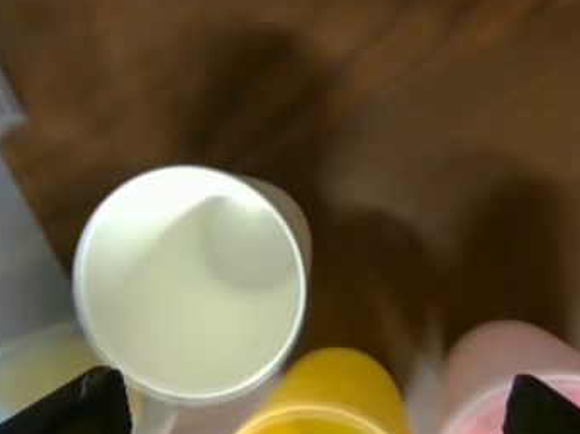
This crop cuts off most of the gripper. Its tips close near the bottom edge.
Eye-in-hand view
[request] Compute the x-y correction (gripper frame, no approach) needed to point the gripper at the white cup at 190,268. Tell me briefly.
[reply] Go 5.3 centimetres to the left and 5.1 centimetres down.
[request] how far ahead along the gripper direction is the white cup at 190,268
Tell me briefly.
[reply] 14.0 centimetres ahead.
